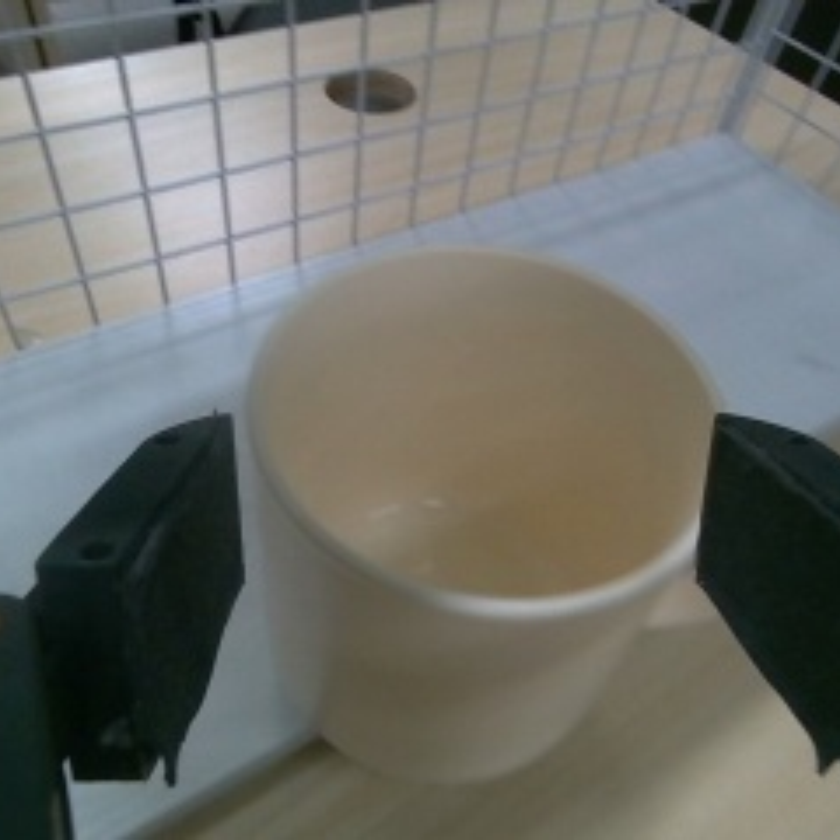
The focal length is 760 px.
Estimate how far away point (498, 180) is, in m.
0.359
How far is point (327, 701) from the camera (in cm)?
16.8
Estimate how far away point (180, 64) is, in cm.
41.4
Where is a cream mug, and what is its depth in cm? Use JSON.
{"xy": [481, 411], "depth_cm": 19.9}
